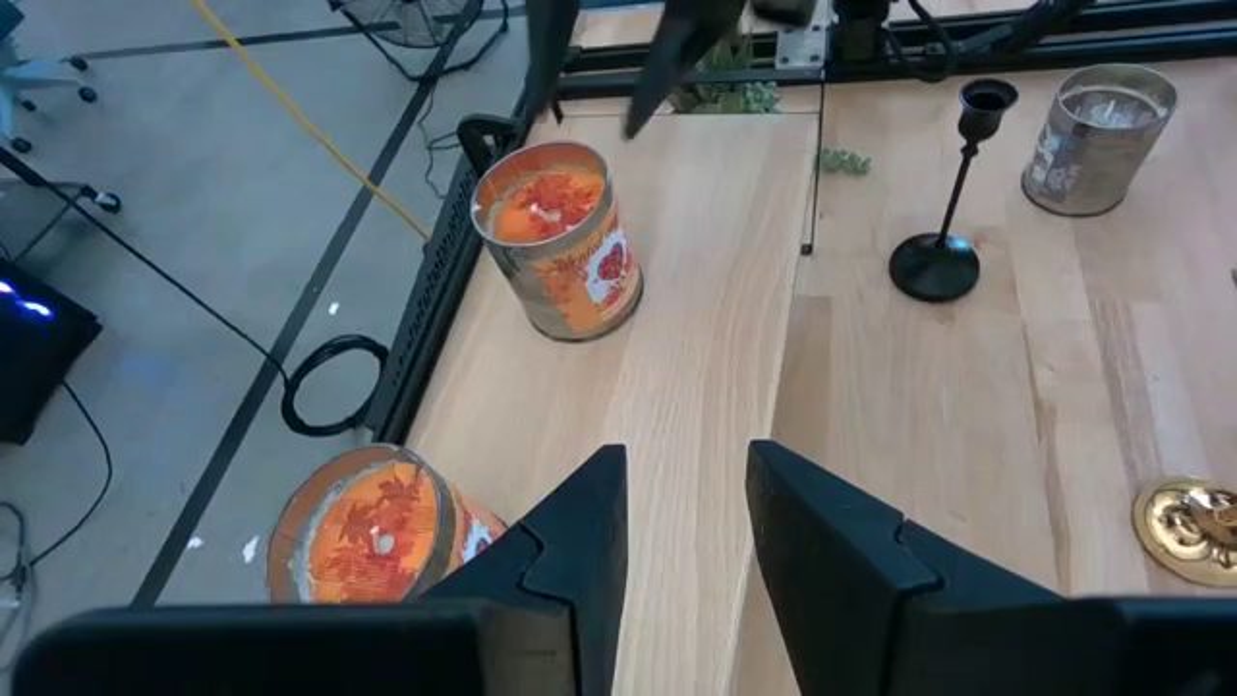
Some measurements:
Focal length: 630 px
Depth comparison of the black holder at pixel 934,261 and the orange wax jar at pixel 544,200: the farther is the black holder.
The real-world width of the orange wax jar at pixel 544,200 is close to 7 cm.
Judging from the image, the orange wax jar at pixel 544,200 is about 11 cm long.
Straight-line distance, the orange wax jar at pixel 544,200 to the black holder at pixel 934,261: 35 cm.
